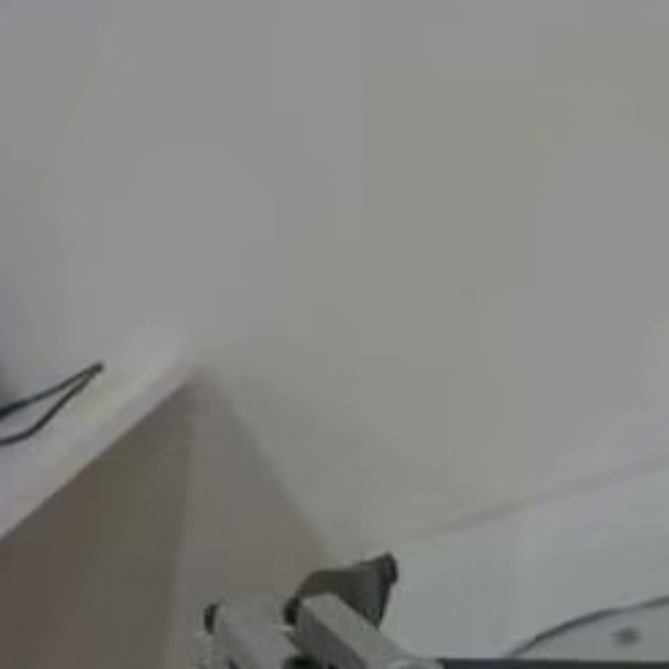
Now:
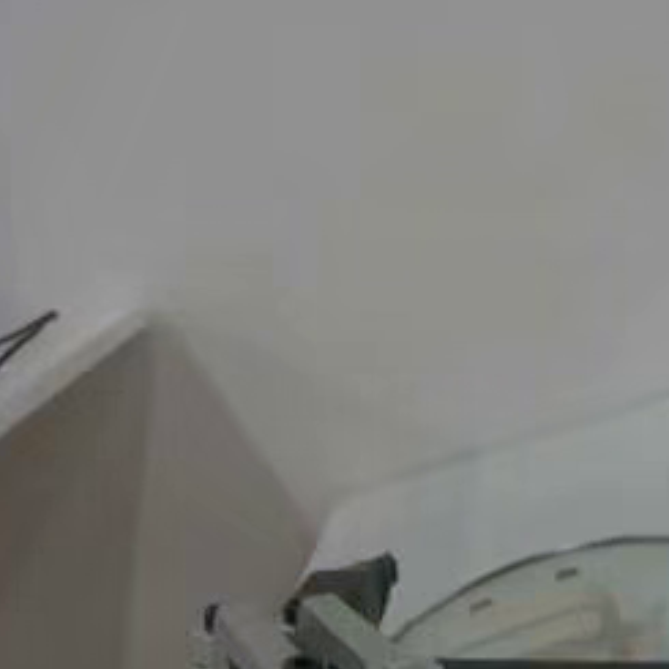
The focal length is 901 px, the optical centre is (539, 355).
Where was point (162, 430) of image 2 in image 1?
[202, 482]
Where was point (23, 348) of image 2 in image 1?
[70, 401]
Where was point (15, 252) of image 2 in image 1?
[60, 305]
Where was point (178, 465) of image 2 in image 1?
[218, 518]
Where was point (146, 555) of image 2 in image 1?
[183, 609]
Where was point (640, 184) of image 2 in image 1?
out of view
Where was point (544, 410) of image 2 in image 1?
[589, 462]
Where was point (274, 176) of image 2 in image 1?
[320, 228]
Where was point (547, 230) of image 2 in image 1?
[593, 281]
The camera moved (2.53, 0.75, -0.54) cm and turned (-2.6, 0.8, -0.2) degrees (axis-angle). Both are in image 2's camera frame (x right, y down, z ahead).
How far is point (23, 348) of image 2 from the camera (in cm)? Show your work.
In image 1: (70, 401)
Lens distortion: small
Without the rotation = (70, 401) rotated by (2.6, -0.8, 0.2) degrees = (54, 359)
Disparity in x = 54 − 23 = 31 px
Pixels from centre = 54 − 539 = -485 px
Depth = (focal length × move right − pixels from centre × move ahead) / disparity = (901 × 2.53 − (-485) × (-0.54)) / 31 = (2279.53 − 261.9) / 31 = 2017.63 / 31 = 65.1 cm
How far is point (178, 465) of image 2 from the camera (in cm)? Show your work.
In image 1: (218, 518)
Lens distortion: small
Without the rotation = (218, 518) rotated by (2.6, -0.8, 0.2) degrees = (206, 476)
Disparity in x = 206 − 178 = 28 px
Pixels from centre = 206 − 539 = -333 px
Depth = (focal length × move right − pixels from centre × move ahead) / disparity = (901 × 2.53 − (-333) × (-0.54)) / 28 = (2279.53 − 179.82) / 28 = 2099.71 / 28 = 75.0 cm
